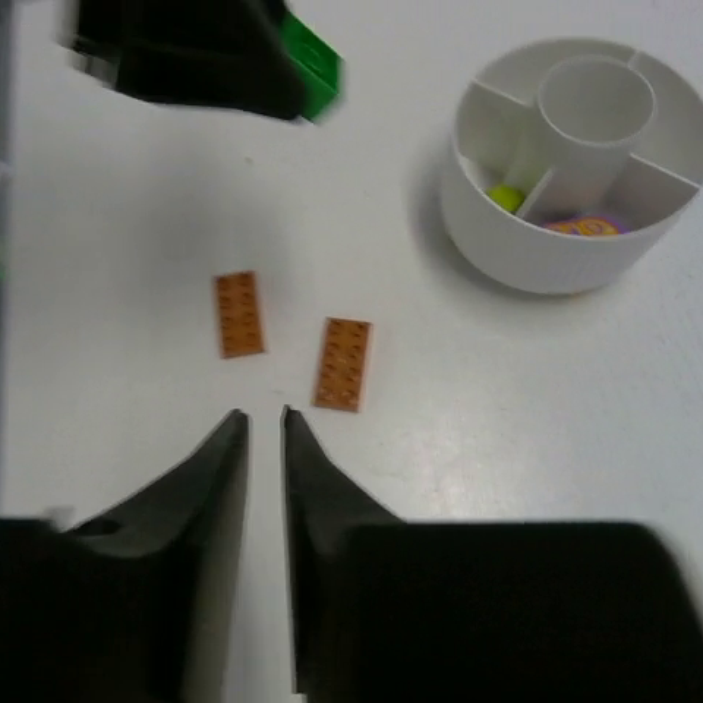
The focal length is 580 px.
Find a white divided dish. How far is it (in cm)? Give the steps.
Pixel: (588, 125)
Edge pixels: (470, 87), (659, 235)
Size in the image = √((659 - 470)² + (235 - 87)²) = 240 px
Actual size ≈ 14.5 cm
Distance = focal length · actual size / size in the image = 580 · 14.5 / 240 = 35.0 cm
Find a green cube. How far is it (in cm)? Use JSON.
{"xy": [314, 57], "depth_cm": 26.5}
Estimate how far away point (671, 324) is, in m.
0.387
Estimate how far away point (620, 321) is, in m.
0.392
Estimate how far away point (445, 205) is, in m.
0.386
